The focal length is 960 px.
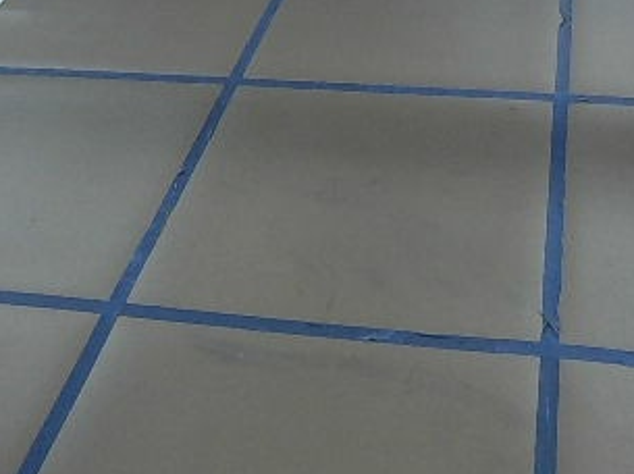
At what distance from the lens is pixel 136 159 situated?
2.131 feet

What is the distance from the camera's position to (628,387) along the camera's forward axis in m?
0.47

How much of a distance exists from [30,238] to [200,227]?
10.4cm

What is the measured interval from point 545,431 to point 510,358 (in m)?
0.05

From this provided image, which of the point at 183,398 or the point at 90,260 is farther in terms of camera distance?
the point at 90,260

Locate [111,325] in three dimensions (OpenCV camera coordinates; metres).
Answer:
(-0.112, 0.048, 0.533)

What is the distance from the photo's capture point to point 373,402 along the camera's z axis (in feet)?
1.57

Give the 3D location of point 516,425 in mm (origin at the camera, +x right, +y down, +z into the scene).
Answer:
(95, 90, 459)

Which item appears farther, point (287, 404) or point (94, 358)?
point (94, 358)

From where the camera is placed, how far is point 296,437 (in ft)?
1.52

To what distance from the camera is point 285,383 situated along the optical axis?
1.609ft

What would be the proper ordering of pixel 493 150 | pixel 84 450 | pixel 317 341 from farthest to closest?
1. pixel 493 150
2. pixel 317 341
3. pixel 84 450

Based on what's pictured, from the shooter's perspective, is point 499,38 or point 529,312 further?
point 499,38

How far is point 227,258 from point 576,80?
0.29 metres

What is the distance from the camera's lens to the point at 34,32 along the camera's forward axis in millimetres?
796

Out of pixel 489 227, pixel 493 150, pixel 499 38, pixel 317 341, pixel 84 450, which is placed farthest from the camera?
pixel 499 38

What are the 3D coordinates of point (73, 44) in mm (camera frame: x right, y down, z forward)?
(-193, -153, 776)

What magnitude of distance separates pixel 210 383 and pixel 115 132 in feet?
0.82

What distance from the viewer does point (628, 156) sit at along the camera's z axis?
60.9cm

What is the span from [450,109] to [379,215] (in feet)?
0.40

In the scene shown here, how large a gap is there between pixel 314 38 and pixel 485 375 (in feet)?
1.19

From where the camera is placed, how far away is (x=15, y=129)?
0.69 m

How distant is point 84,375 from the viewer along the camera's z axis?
50.7 centimetres
